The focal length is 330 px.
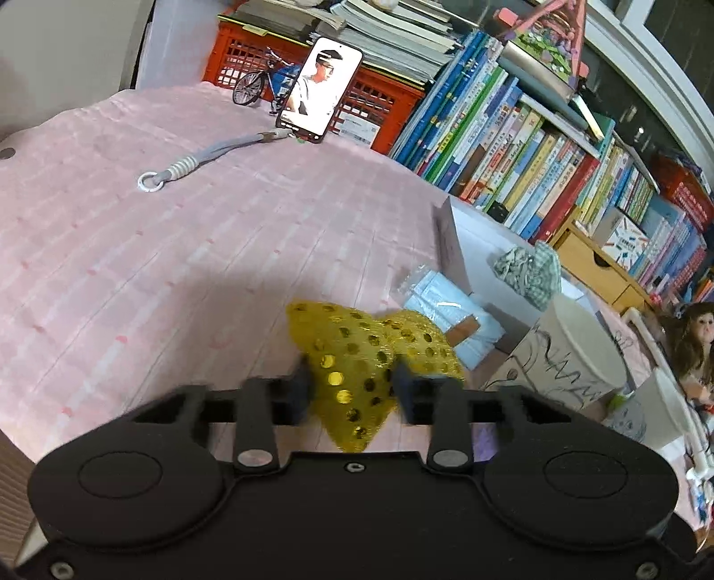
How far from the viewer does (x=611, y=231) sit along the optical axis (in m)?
0.55

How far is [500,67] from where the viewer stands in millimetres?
449

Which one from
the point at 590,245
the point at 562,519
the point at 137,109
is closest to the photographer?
the point at 562,519

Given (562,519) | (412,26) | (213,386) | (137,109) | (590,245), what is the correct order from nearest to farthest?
(562,519)
(213,386)
(137,109)
(412,26)
(590,245)

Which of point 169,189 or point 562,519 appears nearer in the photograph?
point 562,519

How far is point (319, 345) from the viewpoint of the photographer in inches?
5.31

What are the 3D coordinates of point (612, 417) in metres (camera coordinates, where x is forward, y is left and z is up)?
(0.219, -0.238, -0.127)

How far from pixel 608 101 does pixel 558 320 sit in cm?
88.5

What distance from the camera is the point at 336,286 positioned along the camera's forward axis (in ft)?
0.78

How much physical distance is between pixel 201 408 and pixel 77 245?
0.535 ft

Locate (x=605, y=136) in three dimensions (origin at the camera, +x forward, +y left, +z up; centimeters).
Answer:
(47.6, -49.9, 28.7)

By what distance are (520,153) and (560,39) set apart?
11.22 inches

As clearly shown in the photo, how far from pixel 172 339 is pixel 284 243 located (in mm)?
120

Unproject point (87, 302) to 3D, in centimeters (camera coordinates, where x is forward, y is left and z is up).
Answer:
(13.3, 14.1, -1.2)

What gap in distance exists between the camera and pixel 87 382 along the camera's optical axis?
0.11 m

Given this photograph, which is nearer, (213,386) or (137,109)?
(213,386)

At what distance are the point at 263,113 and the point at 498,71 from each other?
1.326 feet

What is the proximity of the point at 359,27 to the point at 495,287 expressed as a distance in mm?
429

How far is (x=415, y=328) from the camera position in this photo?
6.78 inches

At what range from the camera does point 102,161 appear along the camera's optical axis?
0.22m

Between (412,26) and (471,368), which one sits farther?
(412,26)

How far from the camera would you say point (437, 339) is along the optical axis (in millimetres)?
173

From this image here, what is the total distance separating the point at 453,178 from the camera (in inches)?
22.92
